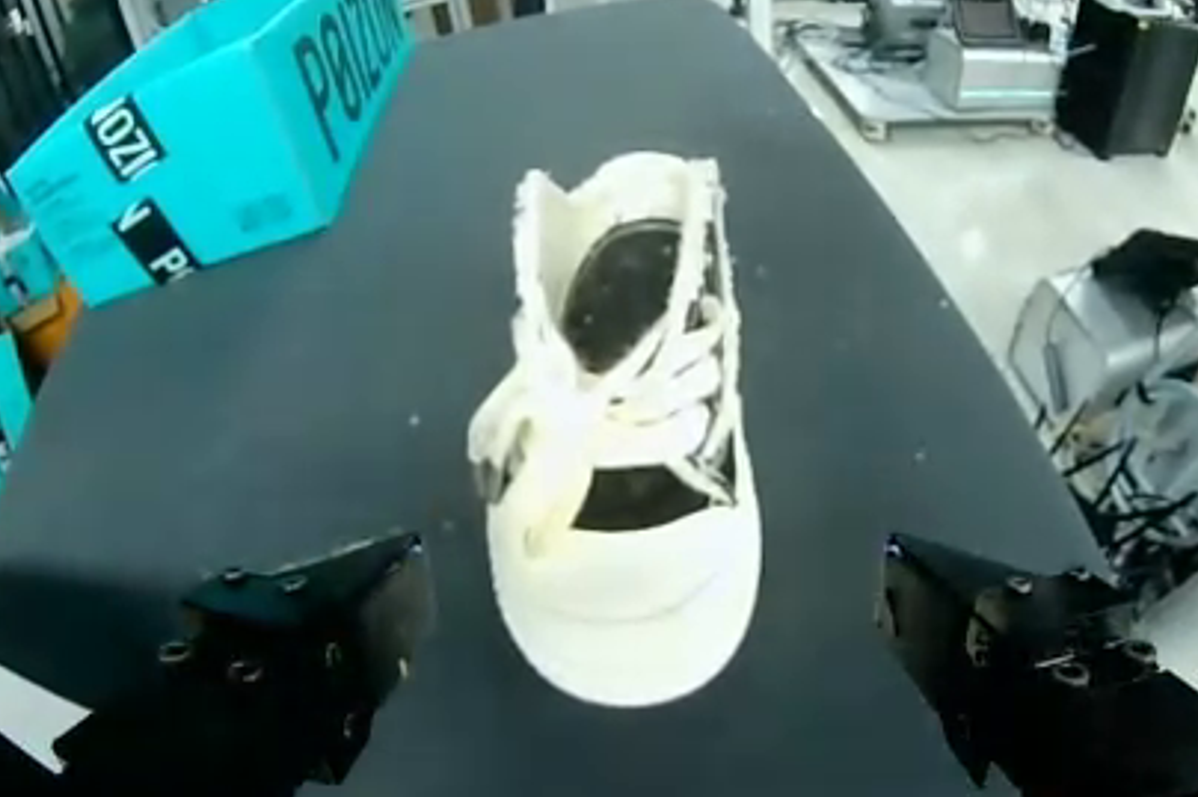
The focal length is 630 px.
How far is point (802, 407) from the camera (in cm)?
27.3
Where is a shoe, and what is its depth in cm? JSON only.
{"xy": [615, 445], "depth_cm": 18.6}
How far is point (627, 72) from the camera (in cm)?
53.9
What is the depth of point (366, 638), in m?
0.079
